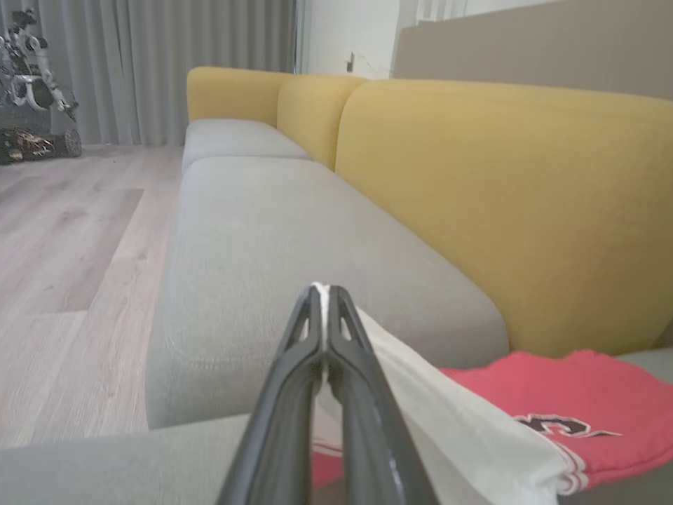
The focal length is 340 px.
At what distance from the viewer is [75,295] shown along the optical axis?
99.8cm

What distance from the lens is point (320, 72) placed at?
2.488 meters

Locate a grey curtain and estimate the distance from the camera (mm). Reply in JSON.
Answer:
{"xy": [188, 49], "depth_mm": 2873}

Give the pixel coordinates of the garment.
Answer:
[574,400]

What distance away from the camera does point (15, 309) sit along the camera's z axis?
0.907 m

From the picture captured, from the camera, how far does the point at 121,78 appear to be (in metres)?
2.790

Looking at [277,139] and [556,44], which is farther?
[277,139]

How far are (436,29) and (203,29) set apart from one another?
2.382m

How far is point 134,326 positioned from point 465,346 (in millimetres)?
852

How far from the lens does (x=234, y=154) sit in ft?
4.456

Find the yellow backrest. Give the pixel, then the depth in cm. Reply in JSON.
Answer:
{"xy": [540, 197], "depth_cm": 56.6}

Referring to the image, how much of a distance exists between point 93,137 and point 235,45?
57.88 inches

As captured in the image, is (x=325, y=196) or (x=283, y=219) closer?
(x=283, y=219)

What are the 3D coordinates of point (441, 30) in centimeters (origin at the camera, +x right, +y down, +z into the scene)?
(38.1, -80.8, 127.7)

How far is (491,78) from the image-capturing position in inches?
41.95

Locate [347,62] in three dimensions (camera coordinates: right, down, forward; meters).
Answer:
(0.063, -1.122, 2.057)

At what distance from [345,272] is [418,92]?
632 mm

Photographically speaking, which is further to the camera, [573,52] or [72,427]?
[573,52]

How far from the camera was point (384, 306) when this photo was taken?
51.2 cm

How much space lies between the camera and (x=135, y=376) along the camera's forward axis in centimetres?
75.8
